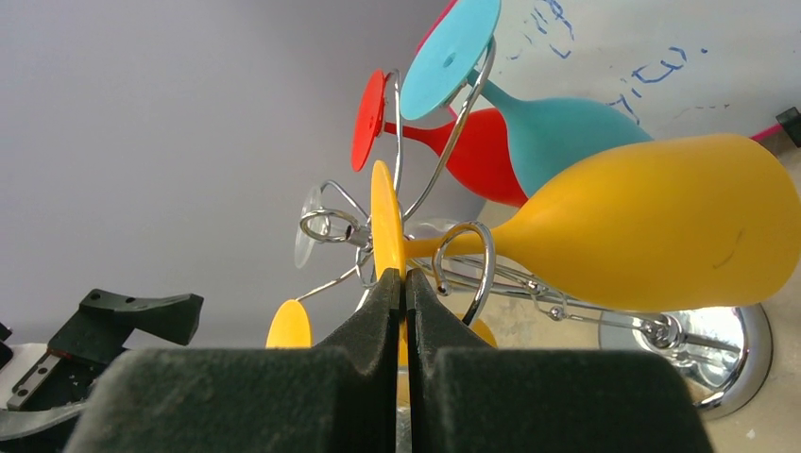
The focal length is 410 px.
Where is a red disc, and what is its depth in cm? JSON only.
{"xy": [371, 108], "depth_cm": 29.2}
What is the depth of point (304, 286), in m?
0.74
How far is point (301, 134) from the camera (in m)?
0.64
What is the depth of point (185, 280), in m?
0.67
